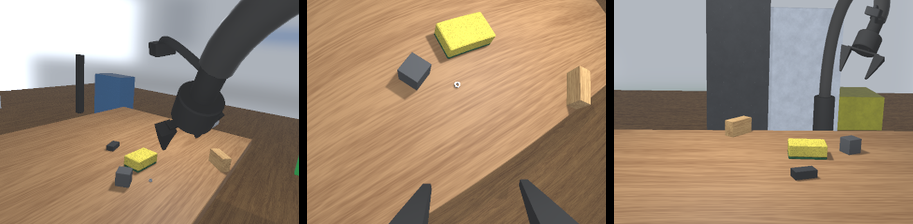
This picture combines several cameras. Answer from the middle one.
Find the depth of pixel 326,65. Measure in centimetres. About 34.7 cm.
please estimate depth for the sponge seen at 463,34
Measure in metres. I'd estimate 0.372 m.
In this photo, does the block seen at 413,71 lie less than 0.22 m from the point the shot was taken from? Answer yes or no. no
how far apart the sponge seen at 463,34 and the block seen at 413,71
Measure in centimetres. They're about 11.8 cm apart.
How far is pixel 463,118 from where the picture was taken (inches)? It's roughly 14.7 in from the lens.
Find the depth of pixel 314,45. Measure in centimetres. Approximately 35.0 cm.
